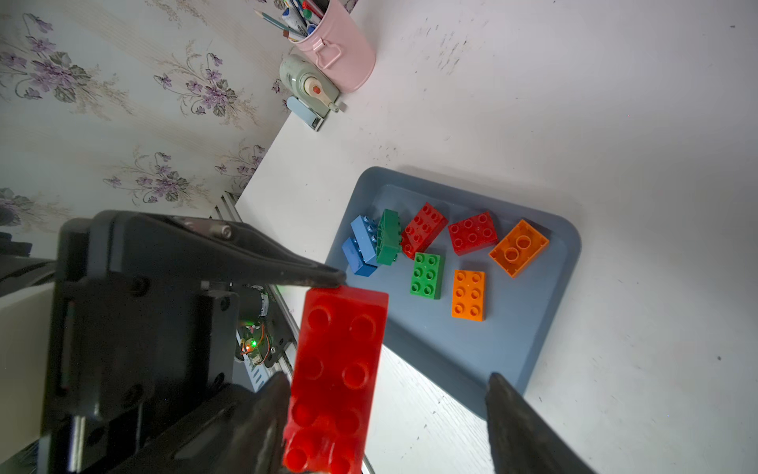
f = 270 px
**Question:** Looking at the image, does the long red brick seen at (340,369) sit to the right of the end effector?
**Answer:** no

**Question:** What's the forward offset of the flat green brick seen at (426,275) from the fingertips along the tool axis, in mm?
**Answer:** 201 mm

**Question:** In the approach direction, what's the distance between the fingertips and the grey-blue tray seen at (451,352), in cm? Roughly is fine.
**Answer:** 15 cm

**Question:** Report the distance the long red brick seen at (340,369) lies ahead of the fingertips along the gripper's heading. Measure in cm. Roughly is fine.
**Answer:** 1 cm

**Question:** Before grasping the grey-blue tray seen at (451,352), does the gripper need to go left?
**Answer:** no

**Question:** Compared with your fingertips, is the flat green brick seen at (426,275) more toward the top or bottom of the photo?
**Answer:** top

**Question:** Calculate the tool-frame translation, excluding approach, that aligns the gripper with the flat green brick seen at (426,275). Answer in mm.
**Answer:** 53 mm to the right and 92 mm down

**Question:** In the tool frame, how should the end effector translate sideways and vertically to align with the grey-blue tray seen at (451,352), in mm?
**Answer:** 79 mm to the right and 157 mm down

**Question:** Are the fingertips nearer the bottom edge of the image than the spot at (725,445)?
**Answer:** no

